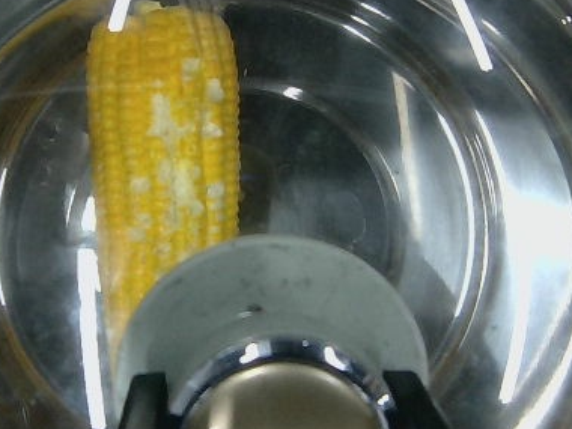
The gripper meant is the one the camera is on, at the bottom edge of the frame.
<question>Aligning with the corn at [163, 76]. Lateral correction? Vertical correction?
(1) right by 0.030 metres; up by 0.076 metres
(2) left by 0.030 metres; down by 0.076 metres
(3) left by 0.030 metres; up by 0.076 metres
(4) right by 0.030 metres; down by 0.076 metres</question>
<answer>(3) left by 0.030 metres; up by 0.076 metres</answer>
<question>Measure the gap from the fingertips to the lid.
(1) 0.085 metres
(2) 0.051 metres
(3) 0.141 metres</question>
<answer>(3) 0.141 metres</answer>
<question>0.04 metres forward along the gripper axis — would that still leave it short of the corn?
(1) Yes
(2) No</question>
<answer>(1) Yes</answer>
